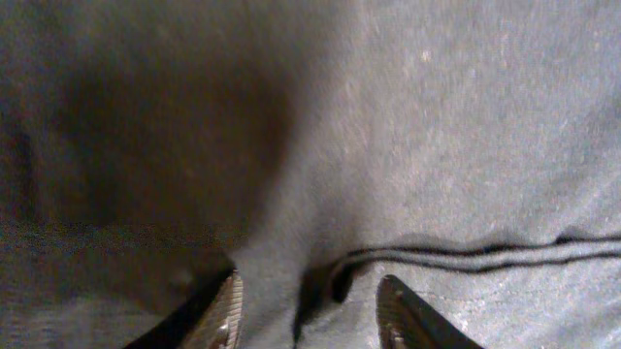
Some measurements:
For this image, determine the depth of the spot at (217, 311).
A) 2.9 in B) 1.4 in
A)
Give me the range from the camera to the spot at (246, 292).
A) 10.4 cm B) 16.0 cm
A)
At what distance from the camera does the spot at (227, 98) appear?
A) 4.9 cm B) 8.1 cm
B)
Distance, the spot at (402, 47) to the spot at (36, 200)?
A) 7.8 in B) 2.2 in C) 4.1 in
C)
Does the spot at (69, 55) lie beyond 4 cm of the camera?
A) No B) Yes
B)
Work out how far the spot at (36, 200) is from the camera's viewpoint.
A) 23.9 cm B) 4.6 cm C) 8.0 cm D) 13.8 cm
C)
